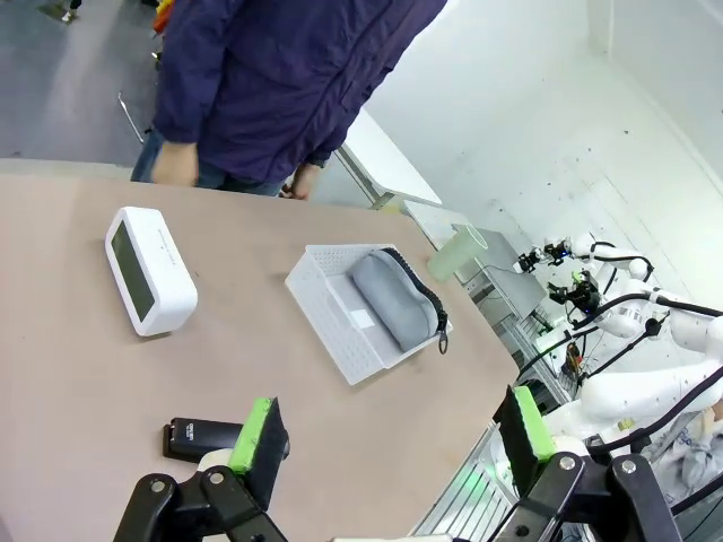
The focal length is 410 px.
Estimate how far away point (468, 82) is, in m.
2.569
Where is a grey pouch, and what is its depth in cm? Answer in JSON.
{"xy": [408, 307], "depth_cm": 71.8}
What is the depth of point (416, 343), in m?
0.708
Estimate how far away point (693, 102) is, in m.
1.963
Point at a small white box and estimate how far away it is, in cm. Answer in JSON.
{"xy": [359, 343], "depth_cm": 55.4}
